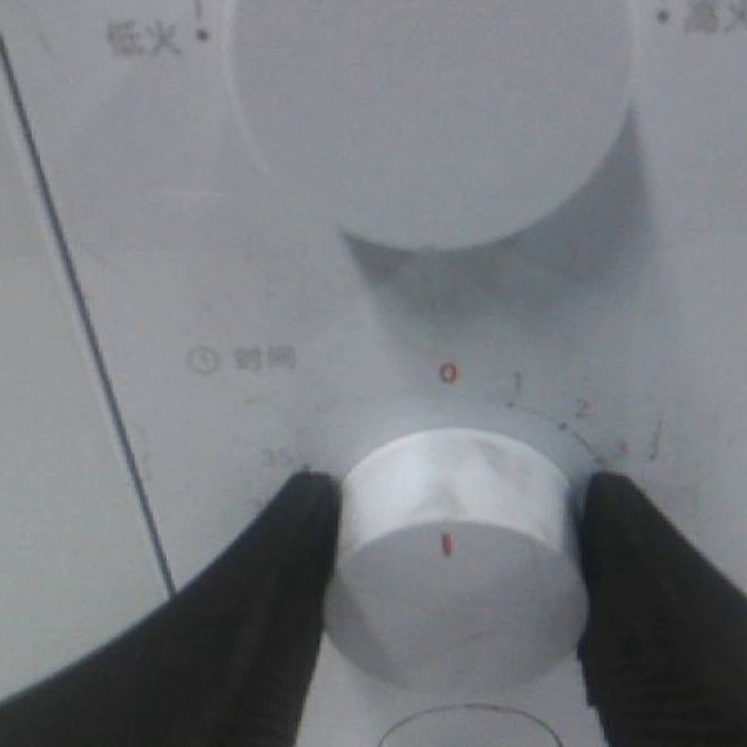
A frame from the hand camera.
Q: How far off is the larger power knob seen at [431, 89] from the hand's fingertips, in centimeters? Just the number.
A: 6.9
